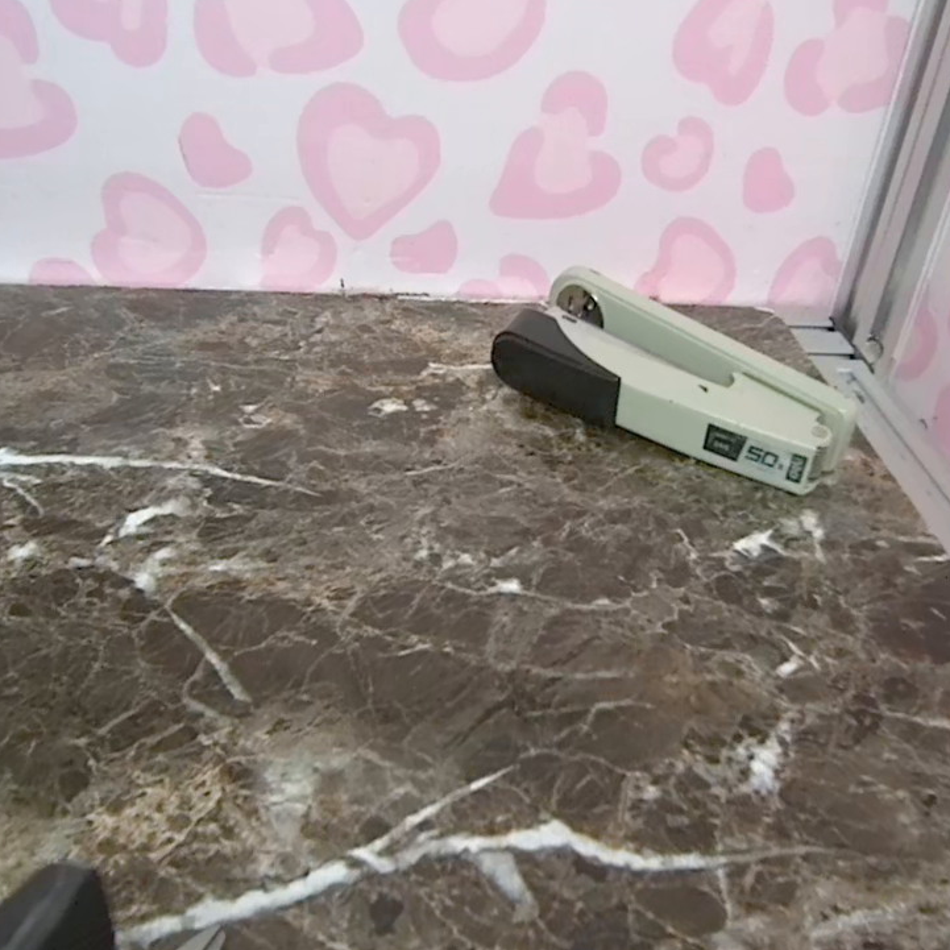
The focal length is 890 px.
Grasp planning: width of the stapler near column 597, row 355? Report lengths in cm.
Best guess: 5.4 centimeters.
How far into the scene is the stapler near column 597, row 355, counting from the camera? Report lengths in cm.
About 37.6 centimeters.
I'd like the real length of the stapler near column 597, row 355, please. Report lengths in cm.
14.6 centimeters end to end.
